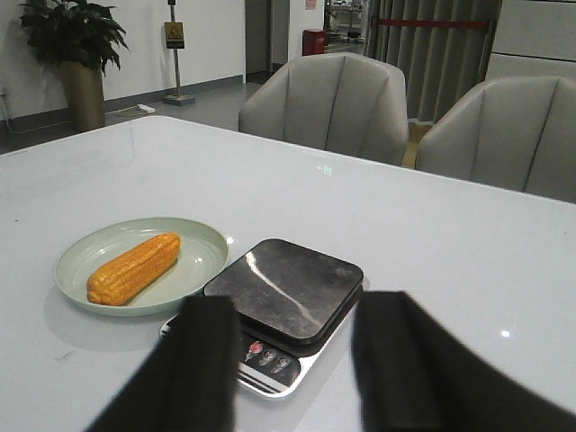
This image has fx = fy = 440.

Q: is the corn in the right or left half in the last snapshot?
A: left
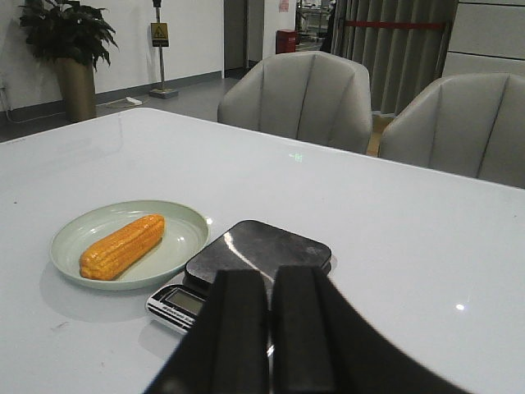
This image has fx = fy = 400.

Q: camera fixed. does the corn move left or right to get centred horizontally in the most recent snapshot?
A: right
